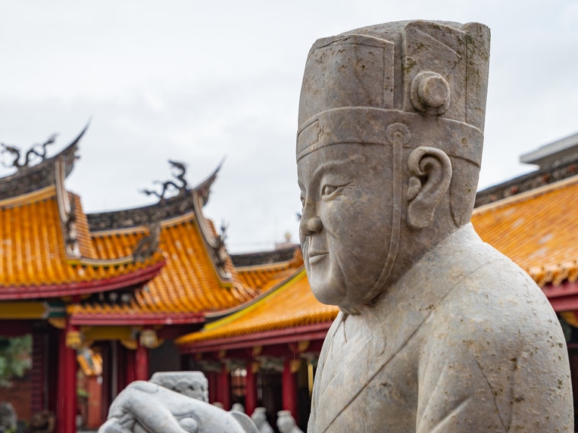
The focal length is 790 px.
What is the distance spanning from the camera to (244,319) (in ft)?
45.2

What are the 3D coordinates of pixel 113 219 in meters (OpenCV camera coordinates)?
(-4.01, 0.06, 17.83)

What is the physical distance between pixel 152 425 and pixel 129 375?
10486mm

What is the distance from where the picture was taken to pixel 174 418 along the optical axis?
550 centimetres

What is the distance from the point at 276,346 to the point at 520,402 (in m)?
11.4

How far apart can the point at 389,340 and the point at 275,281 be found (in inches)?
567

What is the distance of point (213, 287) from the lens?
16.4m

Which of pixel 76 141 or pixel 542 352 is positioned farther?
pixel 76 141

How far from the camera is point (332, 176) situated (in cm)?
216

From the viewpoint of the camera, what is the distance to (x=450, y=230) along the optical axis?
2.16 metres

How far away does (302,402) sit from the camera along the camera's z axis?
53.5 feet

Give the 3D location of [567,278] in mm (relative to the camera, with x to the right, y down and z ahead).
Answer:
(2220, 500, 6403)

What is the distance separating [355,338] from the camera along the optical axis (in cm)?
227

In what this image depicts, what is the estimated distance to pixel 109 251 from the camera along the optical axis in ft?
55.3

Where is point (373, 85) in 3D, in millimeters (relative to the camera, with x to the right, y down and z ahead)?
(227, -352, 2121)

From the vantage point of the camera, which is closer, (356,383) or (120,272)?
(356,383)

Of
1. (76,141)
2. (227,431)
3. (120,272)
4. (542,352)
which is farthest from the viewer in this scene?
(76,141)

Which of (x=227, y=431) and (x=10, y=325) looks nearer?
(x=227, y=431)

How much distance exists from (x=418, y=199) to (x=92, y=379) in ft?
98.0

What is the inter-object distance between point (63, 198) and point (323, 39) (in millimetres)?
14321

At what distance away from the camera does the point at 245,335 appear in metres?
12.0

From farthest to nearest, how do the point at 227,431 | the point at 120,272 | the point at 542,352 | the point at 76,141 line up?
the point at 76,141 → the point at 120,272 → the point at 227,431 → the point at 542,352

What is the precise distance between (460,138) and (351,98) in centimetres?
32
